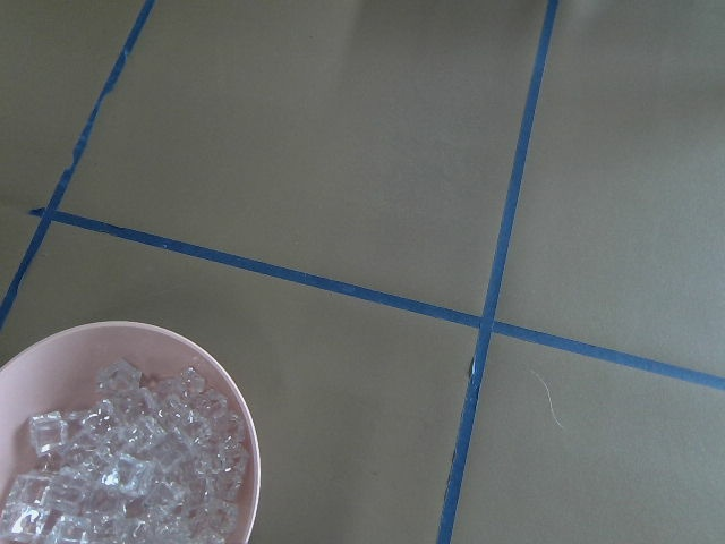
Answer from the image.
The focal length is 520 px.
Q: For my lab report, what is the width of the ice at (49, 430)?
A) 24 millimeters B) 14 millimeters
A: A) 24 millimeters
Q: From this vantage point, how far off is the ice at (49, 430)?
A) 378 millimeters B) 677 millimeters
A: A) 378 millimeters
